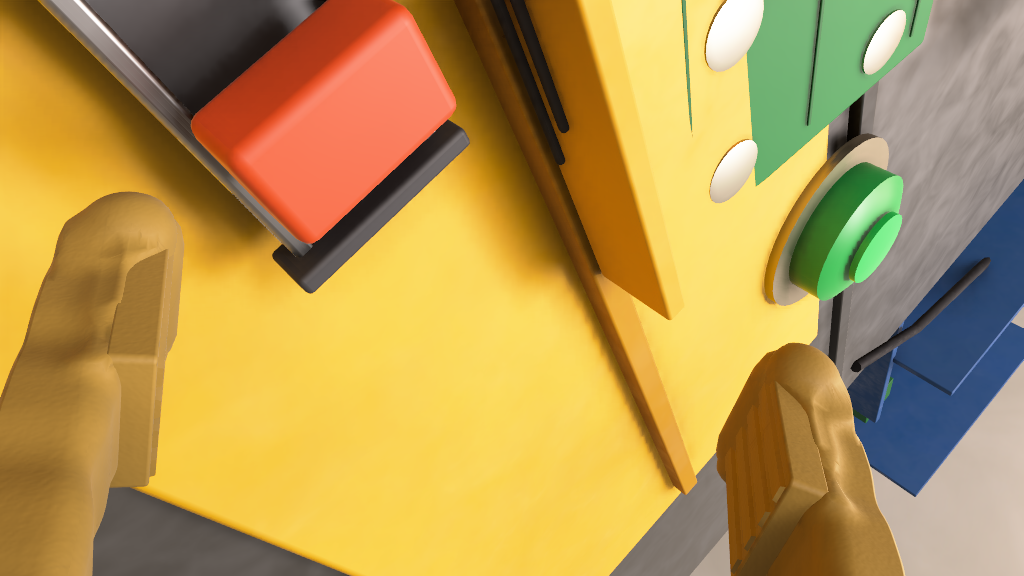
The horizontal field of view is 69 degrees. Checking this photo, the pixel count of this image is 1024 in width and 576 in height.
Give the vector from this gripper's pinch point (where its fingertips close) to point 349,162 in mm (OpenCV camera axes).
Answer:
(-33, -39, 44)

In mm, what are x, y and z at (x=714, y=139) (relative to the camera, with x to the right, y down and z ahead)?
(113, -83, 414)

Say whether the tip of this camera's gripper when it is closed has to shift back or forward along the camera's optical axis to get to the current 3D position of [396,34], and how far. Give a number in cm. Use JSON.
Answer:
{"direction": "forward", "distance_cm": 3.4}

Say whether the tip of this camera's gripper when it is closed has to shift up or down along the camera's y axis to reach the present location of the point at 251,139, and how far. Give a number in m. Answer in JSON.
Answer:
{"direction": "up", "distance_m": 0.041}

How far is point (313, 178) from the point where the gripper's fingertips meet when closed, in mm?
66

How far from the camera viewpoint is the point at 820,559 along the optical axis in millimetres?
98

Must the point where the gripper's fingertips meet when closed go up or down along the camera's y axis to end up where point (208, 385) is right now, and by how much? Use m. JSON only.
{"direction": "down", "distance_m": 0.025}

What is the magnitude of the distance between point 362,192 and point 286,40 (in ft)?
0.13

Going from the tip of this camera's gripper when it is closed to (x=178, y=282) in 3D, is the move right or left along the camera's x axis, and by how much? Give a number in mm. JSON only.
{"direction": "left", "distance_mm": 47}

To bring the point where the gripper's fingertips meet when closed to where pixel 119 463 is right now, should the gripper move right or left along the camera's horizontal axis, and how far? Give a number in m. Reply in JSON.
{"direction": "left", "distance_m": 0.044}

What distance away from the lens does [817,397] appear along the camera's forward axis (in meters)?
0.13

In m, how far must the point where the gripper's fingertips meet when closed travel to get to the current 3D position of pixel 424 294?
0.18

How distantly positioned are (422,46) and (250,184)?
0.169 ft

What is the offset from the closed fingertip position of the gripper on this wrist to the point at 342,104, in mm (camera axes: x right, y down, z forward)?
(-32, -51, 34)

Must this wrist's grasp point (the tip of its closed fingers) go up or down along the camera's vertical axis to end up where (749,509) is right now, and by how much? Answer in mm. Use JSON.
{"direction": "down", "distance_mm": 25}

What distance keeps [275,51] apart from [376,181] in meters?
0.04

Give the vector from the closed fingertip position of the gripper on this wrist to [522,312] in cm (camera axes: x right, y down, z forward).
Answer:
(1.2, 0.3, 23.8)

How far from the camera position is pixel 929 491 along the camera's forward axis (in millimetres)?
2000

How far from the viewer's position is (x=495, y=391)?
39.6 centimetres

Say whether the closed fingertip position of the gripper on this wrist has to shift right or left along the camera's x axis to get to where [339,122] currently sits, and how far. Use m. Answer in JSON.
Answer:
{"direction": "left", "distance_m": 0.033}
